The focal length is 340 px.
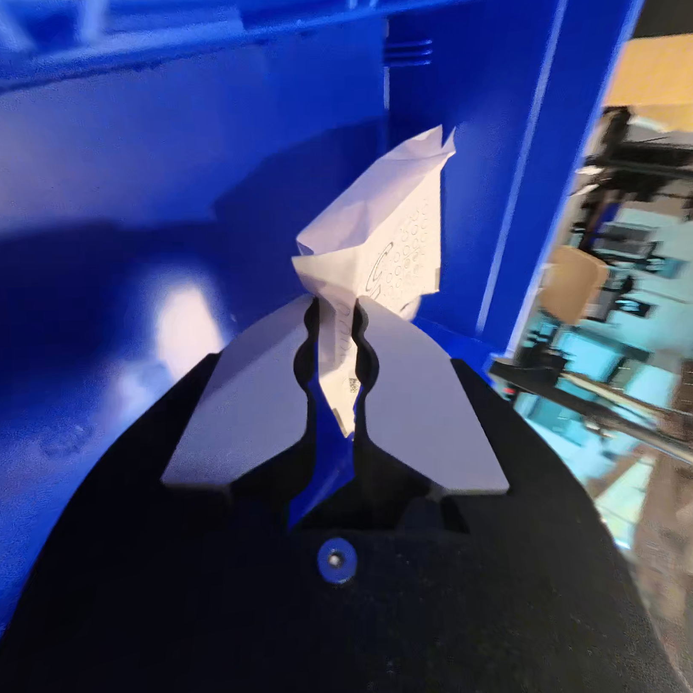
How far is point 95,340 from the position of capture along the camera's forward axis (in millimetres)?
110

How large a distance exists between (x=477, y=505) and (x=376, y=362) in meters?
0.042

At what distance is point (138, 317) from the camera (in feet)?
0.391

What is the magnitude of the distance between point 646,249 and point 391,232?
3207 mm

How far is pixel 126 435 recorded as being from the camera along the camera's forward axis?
7.2 centimetres

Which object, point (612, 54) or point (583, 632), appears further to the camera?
point (612, 54)

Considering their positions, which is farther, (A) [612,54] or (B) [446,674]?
(A) [612,54]

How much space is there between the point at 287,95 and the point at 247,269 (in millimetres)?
72

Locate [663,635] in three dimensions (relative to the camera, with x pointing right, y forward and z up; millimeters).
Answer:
(3121, 3733, -2817)

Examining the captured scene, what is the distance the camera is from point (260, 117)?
12.4 centimetres

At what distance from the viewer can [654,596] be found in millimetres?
4887

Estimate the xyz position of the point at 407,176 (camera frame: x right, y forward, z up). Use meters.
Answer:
(0.024, 0.134, 0.070)

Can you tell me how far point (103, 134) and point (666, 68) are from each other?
0.307 metres

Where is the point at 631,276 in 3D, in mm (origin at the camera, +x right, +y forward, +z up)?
(2334, 2858, 609)

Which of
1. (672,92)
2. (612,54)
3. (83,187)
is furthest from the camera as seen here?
(672,92)

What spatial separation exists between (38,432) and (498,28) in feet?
0.756

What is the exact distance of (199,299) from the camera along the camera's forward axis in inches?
5.39

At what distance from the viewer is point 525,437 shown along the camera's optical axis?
0.077 meters

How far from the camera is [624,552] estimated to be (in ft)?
17.561

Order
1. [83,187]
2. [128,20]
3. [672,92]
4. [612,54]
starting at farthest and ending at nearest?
[672,92] → [612,54] → [83,187] → [128,20]

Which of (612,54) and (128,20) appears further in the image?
(612,54)

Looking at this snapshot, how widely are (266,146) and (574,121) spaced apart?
0.438 feet

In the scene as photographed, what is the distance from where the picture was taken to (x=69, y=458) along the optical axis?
120 millimetres
